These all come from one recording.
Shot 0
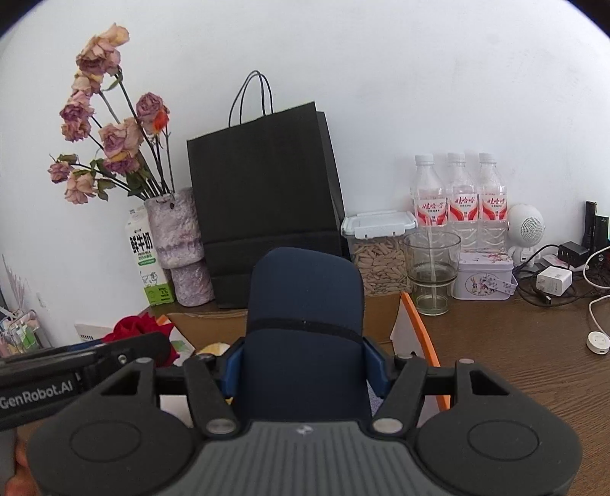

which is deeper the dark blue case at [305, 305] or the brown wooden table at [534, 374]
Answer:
the brown wooden table
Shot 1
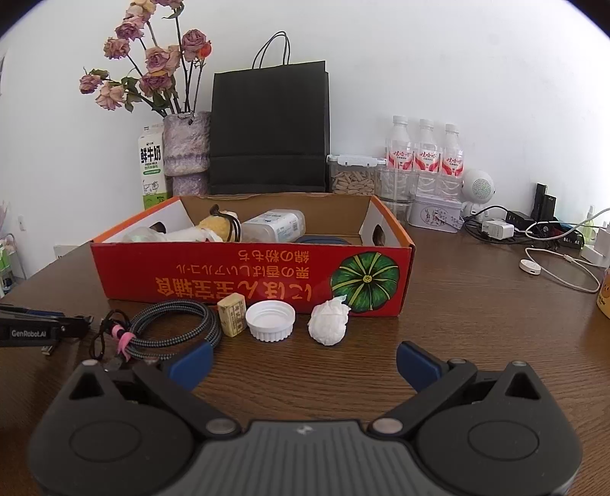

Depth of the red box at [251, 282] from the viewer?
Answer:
24.6cm
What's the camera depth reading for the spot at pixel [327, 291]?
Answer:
24.6cm
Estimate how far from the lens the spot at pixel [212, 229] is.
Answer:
32.7cm
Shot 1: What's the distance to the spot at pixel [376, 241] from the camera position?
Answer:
36.0cm
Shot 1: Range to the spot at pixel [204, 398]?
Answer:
17.0cm
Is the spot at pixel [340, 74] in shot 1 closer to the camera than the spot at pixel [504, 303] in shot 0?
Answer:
no
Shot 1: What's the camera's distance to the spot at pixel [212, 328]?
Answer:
22.0cm
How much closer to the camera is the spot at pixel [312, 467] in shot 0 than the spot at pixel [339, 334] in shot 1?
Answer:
17.6cm
